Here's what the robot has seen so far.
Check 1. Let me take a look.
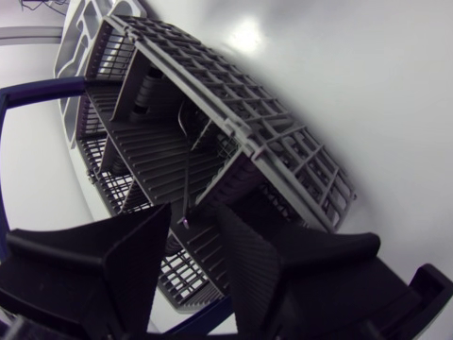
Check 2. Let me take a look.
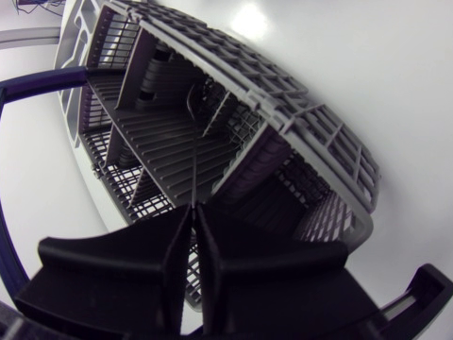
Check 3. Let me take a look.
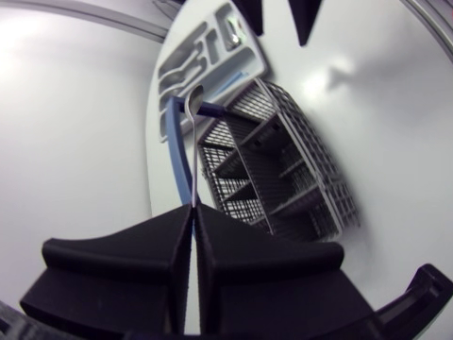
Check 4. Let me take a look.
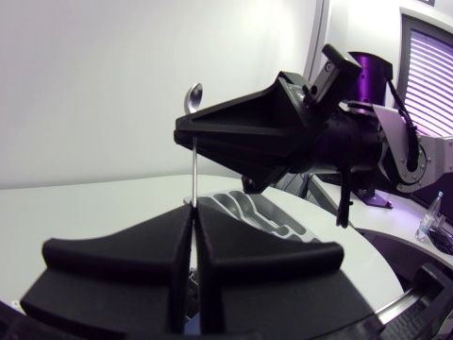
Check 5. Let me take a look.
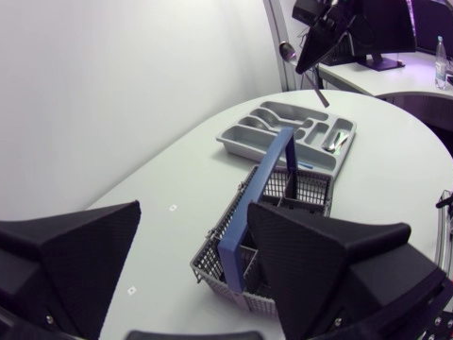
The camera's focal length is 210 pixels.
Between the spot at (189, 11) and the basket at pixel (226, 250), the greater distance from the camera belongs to the spot at (189, 11).
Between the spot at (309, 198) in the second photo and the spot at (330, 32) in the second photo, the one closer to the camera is the spot at (330, 32) in the second photo.
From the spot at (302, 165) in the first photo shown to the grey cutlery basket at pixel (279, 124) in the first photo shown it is 1.2 inches.
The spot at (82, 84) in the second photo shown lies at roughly 5.9 inches from the camera.
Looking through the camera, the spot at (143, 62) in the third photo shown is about 37.6 inches away.
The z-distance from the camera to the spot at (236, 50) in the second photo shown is 4.6 inches.
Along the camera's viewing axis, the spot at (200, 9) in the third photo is 23.0 inches out.
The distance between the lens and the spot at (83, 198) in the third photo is 22.7 inches.
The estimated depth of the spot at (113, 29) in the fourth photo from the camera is 18.4 inches.
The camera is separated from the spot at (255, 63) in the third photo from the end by 16.2 inches.
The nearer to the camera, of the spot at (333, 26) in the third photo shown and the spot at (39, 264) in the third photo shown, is the spot at (333, 26) in the third photo shown.
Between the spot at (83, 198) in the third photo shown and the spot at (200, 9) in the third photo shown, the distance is 29.8 inches.
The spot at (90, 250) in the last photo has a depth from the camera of 2.2 inches.
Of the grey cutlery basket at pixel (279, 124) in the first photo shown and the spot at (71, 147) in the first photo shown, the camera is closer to the grey cutlery basket at pixel (279, 124) in the first photo shown.
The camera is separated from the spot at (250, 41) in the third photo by 14.9 inches.
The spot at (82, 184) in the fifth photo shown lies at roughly 22.5 inches from the camera.
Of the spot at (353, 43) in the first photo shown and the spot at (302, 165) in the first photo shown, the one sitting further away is the spot at (353, 43) in the first photo shown.
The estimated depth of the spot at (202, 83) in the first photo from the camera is 4.0 inches.
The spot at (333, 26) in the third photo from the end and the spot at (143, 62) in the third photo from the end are 38.3 inches apart.
